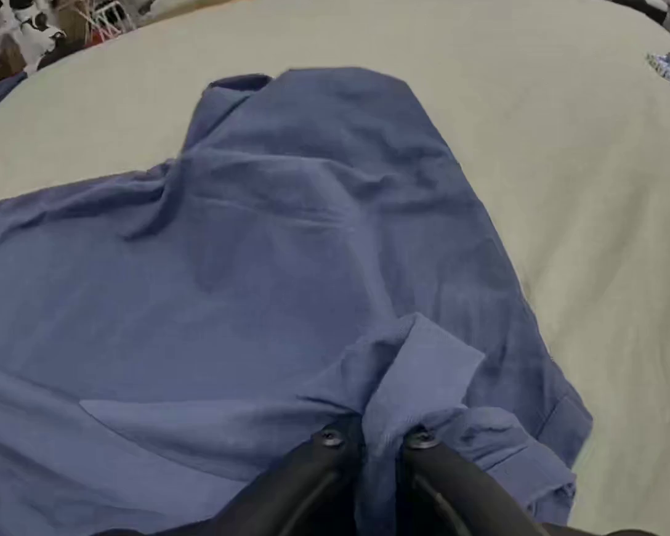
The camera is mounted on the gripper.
> distance from the spot at pixel 209,193 to the spot at pixel 556,88 (centimeters)?
31.3 centimeters
> How far into the scene is the spot at pixel 473,296, counting from the camera (centimeters)?
15.5 centimeters
> Say the depth of the spot at pixel 209,193. Use centimeters.
19.7 centimeters
> What depth does the camera see the spot at pixel 556,88 at (centimeters)?
25.7 centimeters
> Compute the norm of the vector from the spot at pixel 473,296 to the spot at pixel 284,230. Use centimeters.
10.0 centimeters
